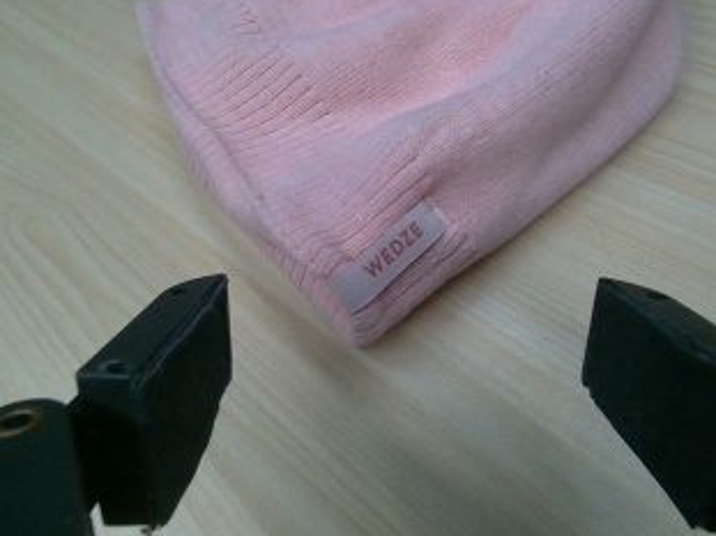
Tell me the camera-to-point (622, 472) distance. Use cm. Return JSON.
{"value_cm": 11.7}

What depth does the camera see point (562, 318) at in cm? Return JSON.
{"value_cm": 13.8}

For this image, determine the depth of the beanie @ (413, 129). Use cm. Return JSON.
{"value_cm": 13.5}

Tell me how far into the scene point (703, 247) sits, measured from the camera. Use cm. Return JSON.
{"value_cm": 14.1}

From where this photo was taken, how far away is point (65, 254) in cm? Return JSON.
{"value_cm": 18.3}

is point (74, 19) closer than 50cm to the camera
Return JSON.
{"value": true}

